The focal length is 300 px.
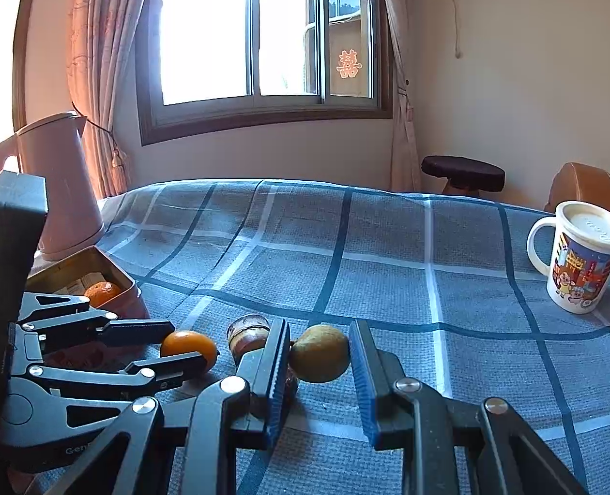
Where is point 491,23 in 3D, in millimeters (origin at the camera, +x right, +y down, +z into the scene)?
(1401, -1734, 1445)

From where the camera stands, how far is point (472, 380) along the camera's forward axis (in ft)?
0.57

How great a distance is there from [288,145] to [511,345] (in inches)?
61.09

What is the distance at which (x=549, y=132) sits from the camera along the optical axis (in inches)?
58.82

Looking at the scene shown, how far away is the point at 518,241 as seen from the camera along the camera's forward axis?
29.8 cm

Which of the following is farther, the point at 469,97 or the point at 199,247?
the point at 469,97

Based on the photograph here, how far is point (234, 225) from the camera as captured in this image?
1.284ft

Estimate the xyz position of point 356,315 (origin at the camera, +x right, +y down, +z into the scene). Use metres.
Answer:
(0.045, 0.060, 0.252)

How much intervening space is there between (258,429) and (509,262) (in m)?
0.34

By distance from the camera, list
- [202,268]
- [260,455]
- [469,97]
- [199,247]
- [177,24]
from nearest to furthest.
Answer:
[260,455] < [202,268] < [199,247] < [177,24] < [469,97]

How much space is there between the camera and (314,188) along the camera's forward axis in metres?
0.40

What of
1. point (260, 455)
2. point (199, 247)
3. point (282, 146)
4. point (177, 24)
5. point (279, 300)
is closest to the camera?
point (260, 455)

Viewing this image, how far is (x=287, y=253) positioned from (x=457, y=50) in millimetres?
2446

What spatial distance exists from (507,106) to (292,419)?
2.45 m

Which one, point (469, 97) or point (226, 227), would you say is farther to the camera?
point (469, 97)

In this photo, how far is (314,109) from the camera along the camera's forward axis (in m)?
1.63

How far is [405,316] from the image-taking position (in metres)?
0.24

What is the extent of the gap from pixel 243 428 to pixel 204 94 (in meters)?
1.49

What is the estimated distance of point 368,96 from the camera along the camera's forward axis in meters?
2.04

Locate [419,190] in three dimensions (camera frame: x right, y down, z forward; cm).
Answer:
(96.5, -48.2, 234.3)

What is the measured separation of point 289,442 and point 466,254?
0.28 m

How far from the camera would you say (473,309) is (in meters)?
0.25

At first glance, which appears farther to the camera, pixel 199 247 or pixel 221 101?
pixel 221 101
